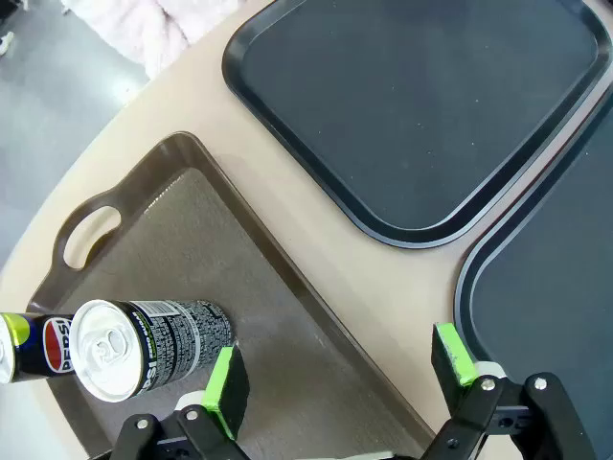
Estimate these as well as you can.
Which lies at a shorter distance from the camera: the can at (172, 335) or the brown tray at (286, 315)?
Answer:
The can.
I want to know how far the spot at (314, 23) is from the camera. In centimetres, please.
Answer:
27.0 cm.
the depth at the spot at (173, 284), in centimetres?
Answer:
26.7 cm.
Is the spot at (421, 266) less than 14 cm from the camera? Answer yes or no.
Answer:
No.
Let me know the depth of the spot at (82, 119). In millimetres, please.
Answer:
1162 mm.
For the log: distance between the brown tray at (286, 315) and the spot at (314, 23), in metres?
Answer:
0.255 m.
